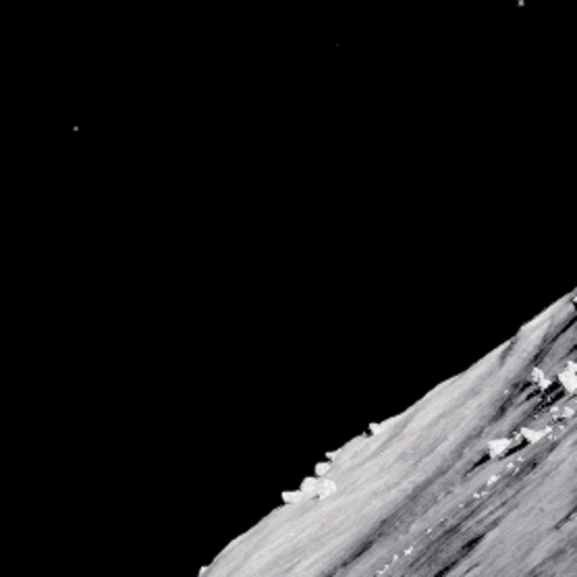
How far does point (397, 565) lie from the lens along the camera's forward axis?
2904 centimetres

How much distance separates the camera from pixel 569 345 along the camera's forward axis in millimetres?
67733

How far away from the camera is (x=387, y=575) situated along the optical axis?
28.4m

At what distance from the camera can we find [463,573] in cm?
1875

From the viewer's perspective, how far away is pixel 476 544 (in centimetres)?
2140

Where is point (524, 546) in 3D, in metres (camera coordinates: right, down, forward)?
(6.54, 7.21, 16.90)

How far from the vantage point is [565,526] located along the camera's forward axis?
16.0 metres

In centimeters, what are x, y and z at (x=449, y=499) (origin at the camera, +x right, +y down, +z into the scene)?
(991, 1301, 3839)

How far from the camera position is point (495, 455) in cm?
4181

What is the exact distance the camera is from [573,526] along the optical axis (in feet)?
50.7

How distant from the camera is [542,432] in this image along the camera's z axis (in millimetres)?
35023
